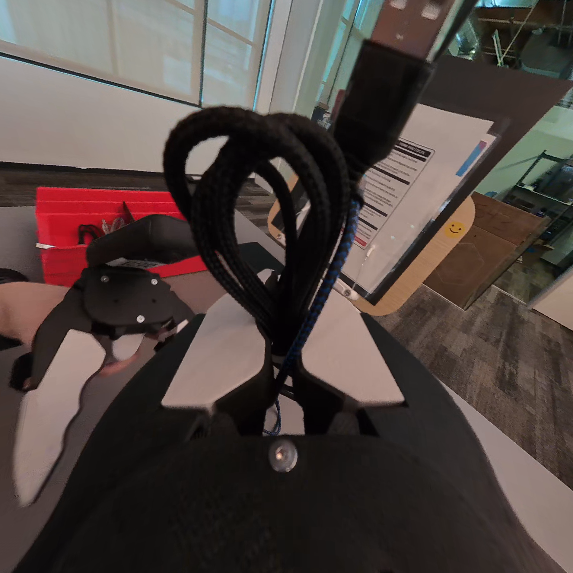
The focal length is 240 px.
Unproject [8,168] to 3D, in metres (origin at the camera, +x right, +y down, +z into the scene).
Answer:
(-2.268, -0.963, 1.988)

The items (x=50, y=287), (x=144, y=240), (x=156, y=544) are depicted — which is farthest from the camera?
(x=50, y=287)

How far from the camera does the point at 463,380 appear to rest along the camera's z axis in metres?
1.62

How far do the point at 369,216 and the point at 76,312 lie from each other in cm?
41.4

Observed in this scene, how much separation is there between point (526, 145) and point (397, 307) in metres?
7.02

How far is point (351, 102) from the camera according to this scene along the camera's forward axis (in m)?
0.06

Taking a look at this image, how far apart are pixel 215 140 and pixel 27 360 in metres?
3.39

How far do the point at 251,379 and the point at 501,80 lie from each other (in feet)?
1.93

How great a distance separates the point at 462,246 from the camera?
89.74 inches

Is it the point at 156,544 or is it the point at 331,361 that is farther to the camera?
the point at 331,361

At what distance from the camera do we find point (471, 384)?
161.5 centimetres

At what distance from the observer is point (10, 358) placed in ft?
1.05

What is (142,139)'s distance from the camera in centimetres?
247.7

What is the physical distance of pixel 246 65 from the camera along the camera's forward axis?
276.5 centimetres

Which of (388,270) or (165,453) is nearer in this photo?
(165,453)

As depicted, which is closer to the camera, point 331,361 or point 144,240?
point 331,361

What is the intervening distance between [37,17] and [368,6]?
380.7 centimetres

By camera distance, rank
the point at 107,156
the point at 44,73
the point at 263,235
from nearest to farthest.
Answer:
the point at 263,235
the point at 44,73
the point at 107,156

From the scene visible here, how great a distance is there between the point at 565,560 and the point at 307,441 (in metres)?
0.58

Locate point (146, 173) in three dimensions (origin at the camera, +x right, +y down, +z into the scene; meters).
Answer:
(-1.557, -1.262, 2.706)

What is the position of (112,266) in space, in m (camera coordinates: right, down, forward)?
(-0.146, -0.017, 0.205)

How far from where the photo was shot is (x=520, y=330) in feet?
8.01

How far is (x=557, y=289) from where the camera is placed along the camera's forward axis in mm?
2798
